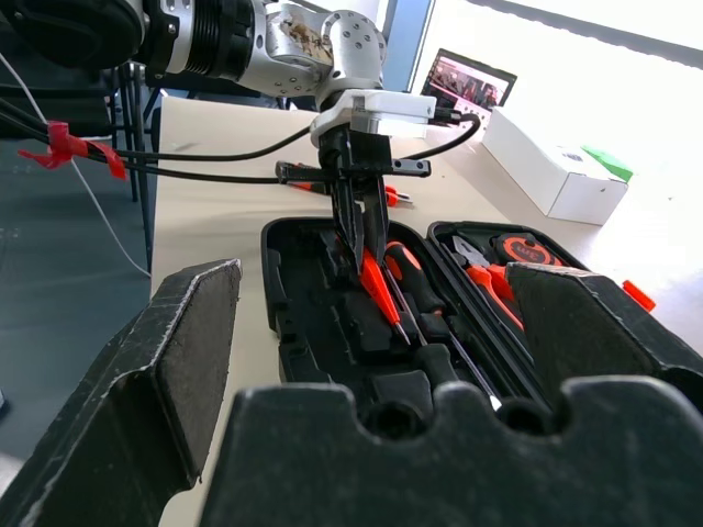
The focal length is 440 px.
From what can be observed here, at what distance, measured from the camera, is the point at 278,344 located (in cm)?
27.6

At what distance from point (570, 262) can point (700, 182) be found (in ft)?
1.471

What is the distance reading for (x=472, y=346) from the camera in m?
0.289

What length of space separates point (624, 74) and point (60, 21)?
2.930ft

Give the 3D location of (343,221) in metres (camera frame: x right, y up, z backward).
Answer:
(0.000, 0.028, -0.318)

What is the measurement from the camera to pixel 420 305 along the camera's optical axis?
313mm

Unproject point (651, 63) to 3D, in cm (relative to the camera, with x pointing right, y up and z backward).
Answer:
(53.2, 33.6, -74.0)

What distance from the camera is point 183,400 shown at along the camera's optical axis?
6.4 centimetres

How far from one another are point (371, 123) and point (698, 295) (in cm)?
40.4

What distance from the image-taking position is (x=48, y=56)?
0.261m

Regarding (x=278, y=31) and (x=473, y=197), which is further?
(x=473, y=197)

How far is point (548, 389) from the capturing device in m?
0.085

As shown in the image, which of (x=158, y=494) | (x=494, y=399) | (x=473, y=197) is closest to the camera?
(x=158, y=494)

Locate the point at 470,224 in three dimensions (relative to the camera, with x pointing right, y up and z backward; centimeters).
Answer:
(12.1, 3.3, -41.2)

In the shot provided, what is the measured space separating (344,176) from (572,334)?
9.78 inches

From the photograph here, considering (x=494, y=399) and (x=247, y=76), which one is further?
(x=247, y=76)

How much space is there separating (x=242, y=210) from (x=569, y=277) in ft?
1.153

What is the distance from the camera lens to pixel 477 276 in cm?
34.6

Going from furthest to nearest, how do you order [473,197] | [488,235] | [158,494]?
[473,197], [488,235], [158,494]

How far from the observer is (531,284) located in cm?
9.2

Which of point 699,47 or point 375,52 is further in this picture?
point 699,47

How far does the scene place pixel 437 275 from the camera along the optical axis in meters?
0.343

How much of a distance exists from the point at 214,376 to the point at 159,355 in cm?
2.0
